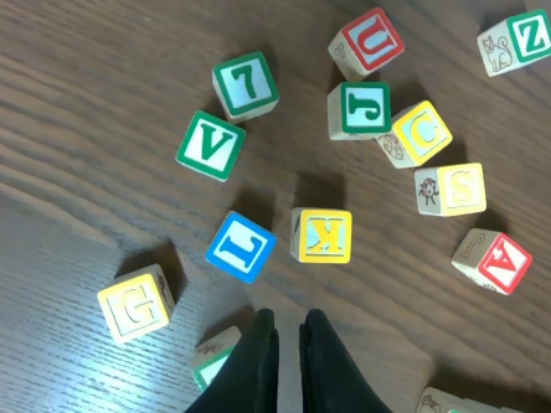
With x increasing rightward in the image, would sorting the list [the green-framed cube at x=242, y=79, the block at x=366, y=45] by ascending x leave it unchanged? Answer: yes
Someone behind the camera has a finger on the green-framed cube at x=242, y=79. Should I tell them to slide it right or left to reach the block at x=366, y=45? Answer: right
